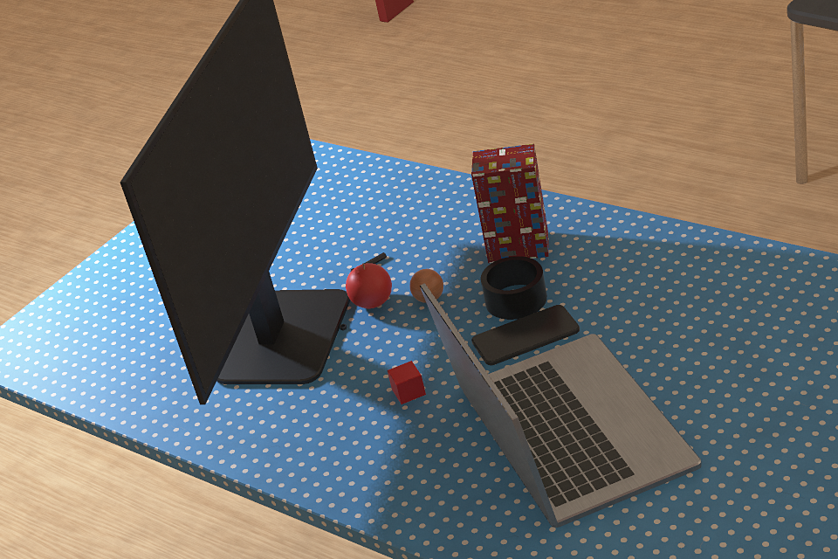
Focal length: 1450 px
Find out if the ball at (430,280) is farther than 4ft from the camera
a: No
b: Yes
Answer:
b
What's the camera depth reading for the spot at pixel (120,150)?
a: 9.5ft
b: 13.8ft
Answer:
b
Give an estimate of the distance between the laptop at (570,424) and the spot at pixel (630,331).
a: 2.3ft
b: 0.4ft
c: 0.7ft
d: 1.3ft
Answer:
c
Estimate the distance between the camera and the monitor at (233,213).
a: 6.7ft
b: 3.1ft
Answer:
a
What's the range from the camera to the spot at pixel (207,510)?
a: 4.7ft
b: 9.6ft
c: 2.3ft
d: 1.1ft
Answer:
b
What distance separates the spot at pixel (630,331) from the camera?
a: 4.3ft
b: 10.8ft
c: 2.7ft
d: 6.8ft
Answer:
d
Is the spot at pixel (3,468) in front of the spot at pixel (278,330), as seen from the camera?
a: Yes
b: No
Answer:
b
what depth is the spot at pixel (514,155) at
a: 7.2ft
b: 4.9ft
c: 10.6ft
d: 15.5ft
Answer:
a
